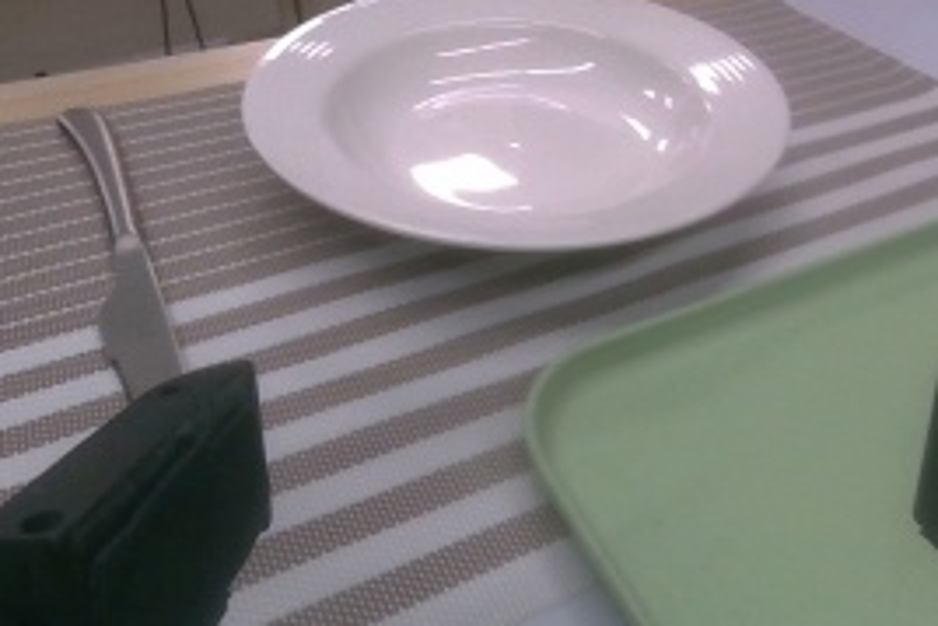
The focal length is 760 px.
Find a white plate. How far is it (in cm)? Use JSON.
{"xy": [495, 113], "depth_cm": 34.0}
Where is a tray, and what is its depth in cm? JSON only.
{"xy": [726, 424], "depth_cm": 22.3}
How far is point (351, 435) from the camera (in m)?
0.218
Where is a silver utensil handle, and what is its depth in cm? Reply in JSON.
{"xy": [82, 124], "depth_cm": 32.3}
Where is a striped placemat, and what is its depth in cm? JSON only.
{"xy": [400, 333], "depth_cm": 24.8}
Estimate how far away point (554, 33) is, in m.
0.360
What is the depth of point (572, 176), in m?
0.305
